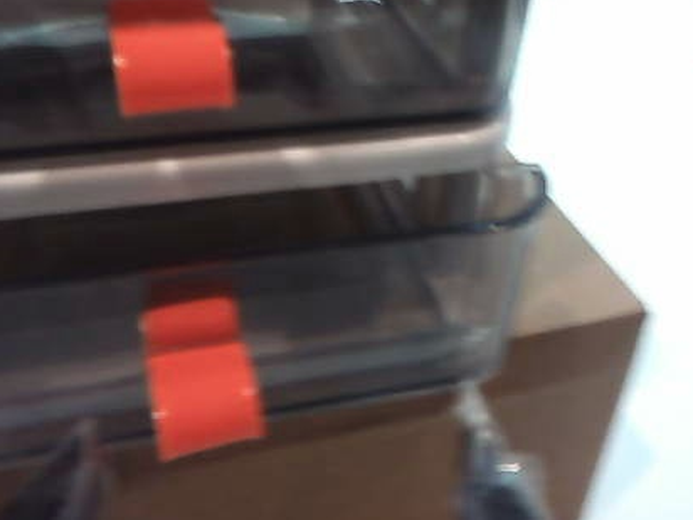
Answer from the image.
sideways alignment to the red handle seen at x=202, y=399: 1.7 cm to the left.
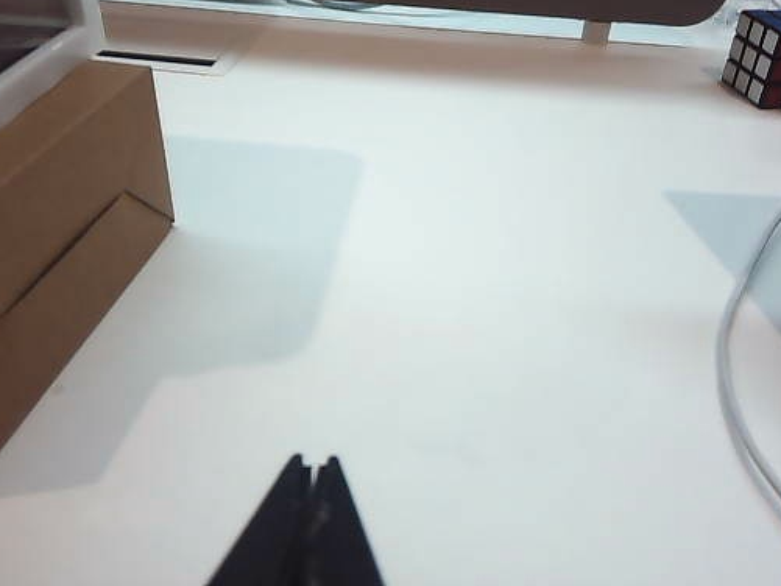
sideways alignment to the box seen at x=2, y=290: 12.6 cm to the left.
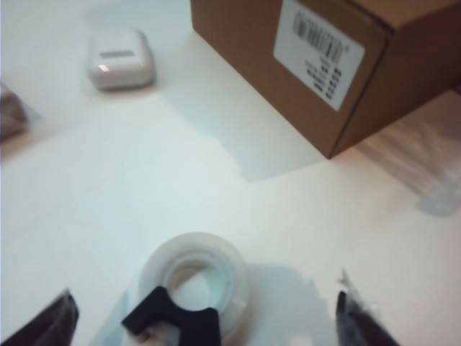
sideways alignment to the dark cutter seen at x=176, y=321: 1.4 cm to the left.
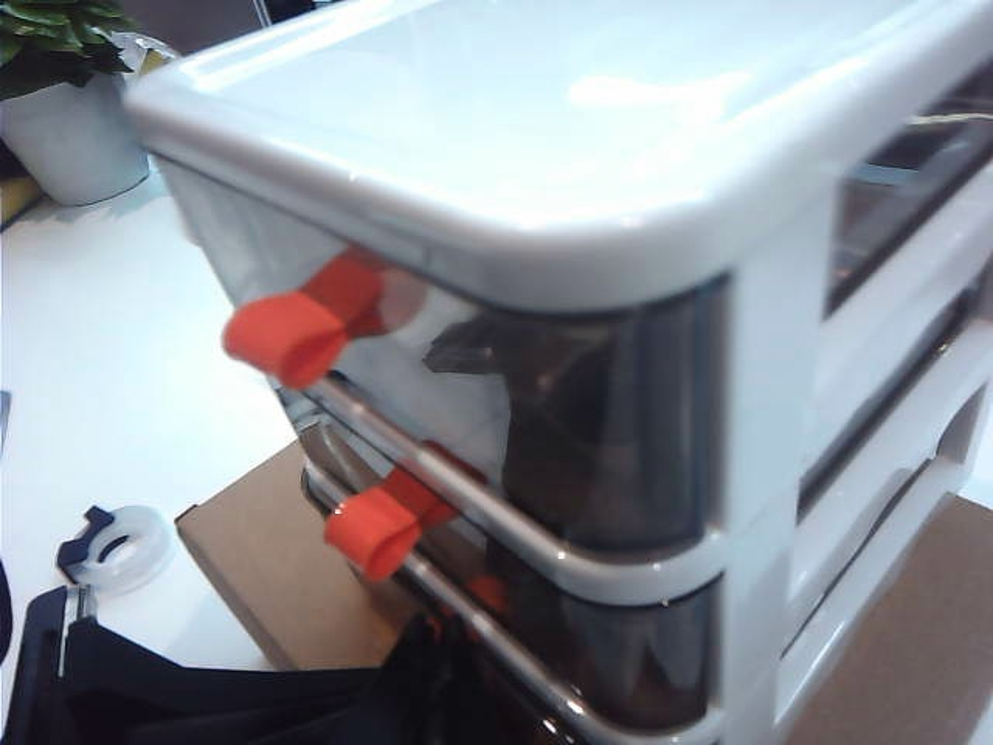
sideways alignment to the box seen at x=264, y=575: 7.4 cm to the left.
